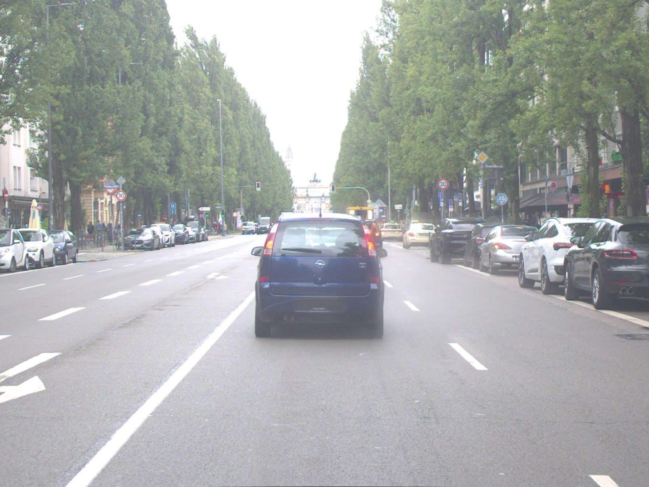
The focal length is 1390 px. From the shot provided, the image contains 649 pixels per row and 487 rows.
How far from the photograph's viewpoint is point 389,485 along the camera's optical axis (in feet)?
26.1

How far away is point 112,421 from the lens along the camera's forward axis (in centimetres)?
1043

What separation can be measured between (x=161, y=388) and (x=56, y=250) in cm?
4074

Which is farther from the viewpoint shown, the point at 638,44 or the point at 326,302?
the point at 638,44

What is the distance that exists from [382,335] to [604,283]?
8162mm

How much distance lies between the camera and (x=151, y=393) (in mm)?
12090

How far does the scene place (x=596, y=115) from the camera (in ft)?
155

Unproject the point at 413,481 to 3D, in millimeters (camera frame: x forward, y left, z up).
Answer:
(8145, -523, -1382)

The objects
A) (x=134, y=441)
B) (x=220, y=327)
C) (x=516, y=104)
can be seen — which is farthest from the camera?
(x=516, y=104)

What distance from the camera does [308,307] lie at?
1675 centimetres

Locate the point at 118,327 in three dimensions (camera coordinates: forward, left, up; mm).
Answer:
(19579, 2898, -1170)

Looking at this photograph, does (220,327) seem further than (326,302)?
Yes

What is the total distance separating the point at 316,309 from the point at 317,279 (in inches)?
14.4

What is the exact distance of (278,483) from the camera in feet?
26.3

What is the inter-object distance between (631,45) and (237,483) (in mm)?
31080

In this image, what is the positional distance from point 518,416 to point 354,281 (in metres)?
6.34

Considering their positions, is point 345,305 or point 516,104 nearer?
point 345,305

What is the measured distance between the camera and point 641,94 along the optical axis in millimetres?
38515

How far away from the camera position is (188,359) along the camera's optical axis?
1516 cm

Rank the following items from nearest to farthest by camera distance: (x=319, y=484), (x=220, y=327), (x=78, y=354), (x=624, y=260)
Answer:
(x=319, y=484) < (x=78, y=354) < (x=220, y=327) < (x=624, y=260)

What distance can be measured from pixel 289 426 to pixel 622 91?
117 ft

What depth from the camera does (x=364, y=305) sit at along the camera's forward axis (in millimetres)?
17011

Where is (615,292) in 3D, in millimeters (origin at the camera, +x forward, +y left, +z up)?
(23602, -4933, -827)
